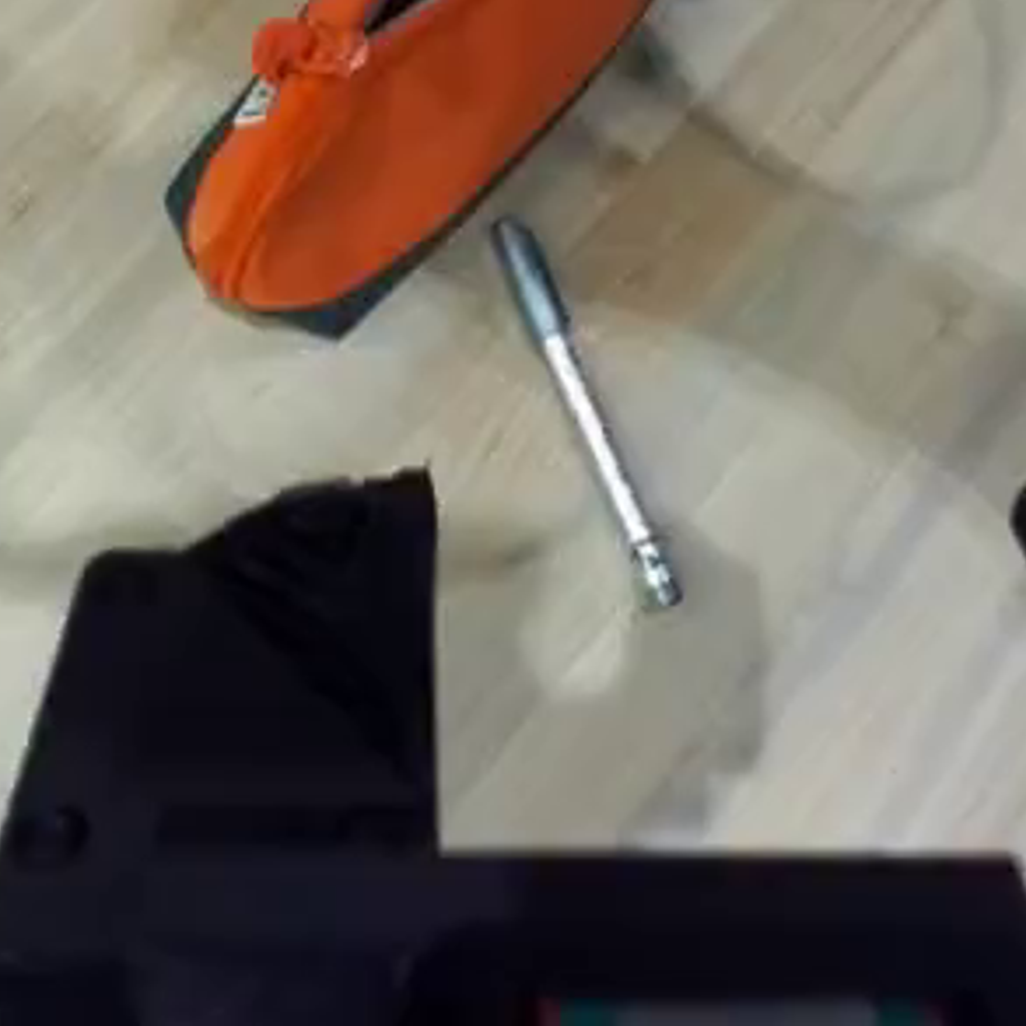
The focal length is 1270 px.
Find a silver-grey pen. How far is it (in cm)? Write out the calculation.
Location: (523, 257)
Edges: (504, 219), (665, 607)
Span in pixels = sqrt((665 - 504)^2 + (607 - 219)^2) = 420 px
Real span ≈ 14.1 cm
Depth = focal length * real span / span in pixels = 1270 * 14.1 / 420 = 42.6 cm
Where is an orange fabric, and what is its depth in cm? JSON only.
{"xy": [414, 103], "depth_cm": 36.1}
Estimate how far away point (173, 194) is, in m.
0.425
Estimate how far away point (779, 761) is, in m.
0.423
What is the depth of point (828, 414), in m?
0.447
